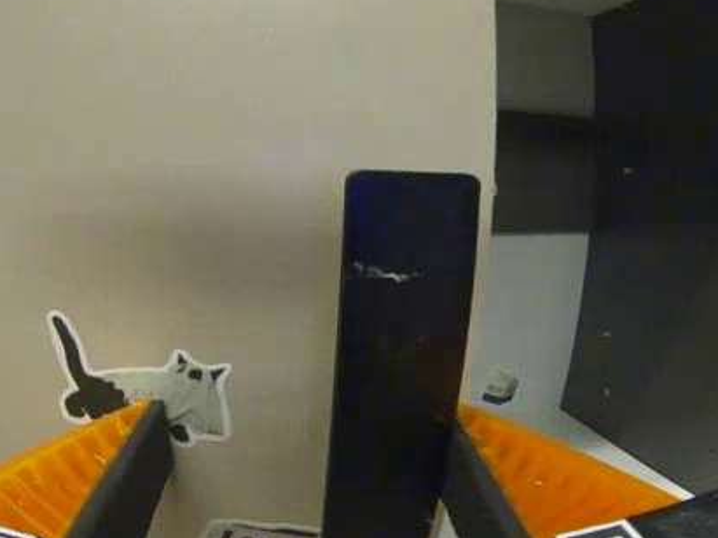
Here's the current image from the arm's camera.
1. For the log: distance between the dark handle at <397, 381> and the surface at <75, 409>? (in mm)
91 mm.
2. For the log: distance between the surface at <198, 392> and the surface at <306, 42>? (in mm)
111 mm.
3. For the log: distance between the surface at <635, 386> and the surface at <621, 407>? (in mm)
31 mm.
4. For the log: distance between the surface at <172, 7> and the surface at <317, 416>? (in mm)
133 mm.
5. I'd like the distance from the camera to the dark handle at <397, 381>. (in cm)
12.4 cm.
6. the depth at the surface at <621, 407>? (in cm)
43.9 cm.
